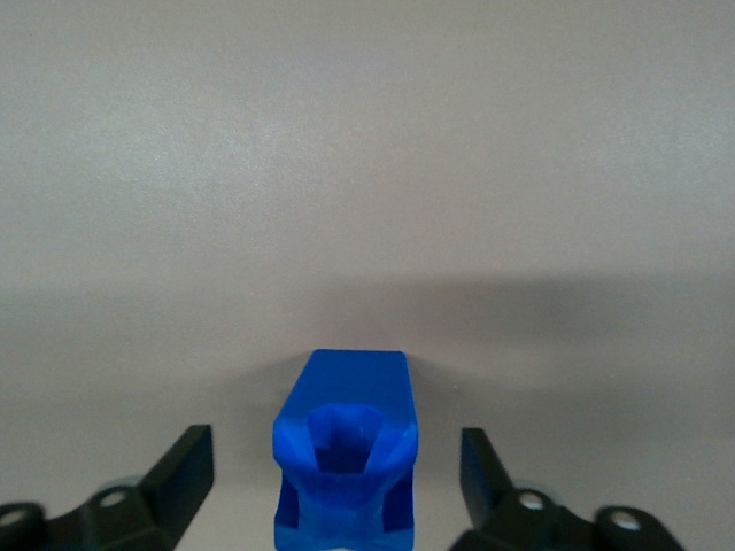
Distance of the small deep-blue plastic block from the lens (centimetres)? Roughly is fine. 14 centimeters
